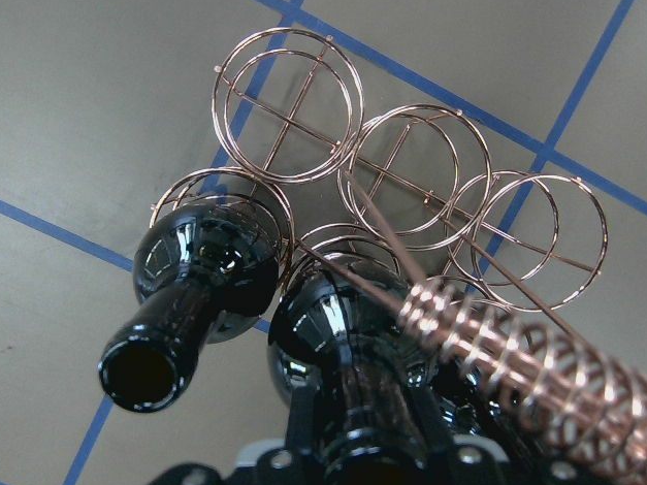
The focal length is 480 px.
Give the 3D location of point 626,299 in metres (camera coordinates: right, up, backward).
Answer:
(0.272, -0.051, -0.423)

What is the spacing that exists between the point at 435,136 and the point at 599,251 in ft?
0.583

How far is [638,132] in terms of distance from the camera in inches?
15.58

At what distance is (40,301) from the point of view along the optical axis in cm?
39.9

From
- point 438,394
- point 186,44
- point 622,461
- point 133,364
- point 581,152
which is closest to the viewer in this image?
point 622,461

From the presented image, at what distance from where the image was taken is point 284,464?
0.364ft

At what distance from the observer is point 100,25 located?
1.184 ft

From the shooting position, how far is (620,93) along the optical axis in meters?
0.389

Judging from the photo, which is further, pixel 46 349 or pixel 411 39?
pixel 46 349

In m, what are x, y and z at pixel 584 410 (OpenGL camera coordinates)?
(0.068, -0.044, -0.123)

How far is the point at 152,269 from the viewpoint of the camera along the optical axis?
227mm

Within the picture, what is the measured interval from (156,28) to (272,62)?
0.091 m

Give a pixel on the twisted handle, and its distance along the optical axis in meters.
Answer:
(510, 356), 0.132 meters

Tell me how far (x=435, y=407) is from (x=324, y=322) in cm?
5.3

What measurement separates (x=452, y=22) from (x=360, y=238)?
0.186 m

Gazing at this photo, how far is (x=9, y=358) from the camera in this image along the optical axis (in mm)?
407

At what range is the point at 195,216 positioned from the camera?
0.236m
